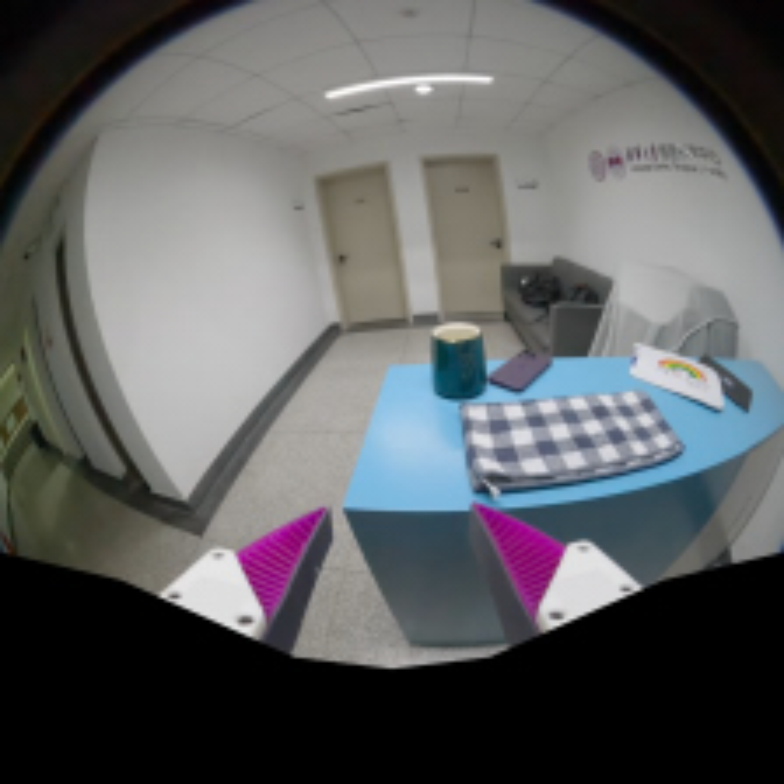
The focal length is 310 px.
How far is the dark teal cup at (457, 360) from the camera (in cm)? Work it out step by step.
Actual size ≈ 9.6 cm
Opposite edges: (432, 360), (484, 360)
Size in pixels = 484 − 432 = 52 px
Depth = focal length × actual size ÷ size in pixels = 310 × 9.6 ÷ 52 = 57.2 cm
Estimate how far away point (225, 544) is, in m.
1.333
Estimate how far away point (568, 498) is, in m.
0.324
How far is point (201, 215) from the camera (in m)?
1.571
